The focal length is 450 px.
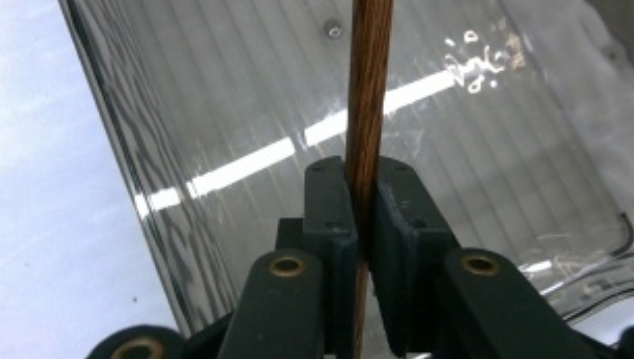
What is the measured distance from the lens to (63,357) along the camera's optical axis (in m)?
0.157

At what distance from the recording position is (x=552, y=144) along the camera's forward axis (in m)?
0.180

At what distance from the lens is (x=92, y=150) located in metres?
0.170

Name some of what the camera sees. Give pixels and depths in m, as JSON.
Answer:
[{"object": "bin", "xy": [222, 121], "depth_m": 0.174}, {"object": "chopstick", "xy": [367, 69], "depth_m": 0.083}]

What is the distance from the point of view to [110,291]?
0.531 feet

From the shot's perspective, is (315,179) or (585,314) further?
(585,314)

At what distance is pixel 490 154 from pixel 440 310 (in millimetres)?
120

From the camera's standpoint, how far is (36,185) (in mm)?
167

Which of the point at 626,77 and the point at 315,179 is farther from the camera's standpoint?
the point at 626,77

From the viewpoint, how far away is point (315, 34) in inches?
7.18

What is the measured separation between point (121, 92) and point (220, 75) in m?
0.066

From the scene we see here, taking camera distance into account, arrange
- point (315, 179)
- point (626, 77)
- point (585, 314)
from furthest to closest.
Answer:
point (585, 314)
point (626, 77)
point (315, 179)

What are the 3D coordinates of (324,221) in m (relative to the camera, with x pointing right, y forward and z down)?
(0.001, 0.080, 0.007)

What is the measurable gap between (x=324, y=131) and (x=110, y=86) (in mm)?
86

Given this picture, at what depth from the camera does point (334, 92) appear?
0.586 ft

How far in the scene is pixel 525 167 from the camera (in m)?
0.178

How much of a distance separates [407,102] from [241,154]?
6.9cm

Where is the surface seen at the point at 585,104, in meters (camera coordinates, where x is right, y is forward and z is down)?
(0.103, 0.171, -0.029)
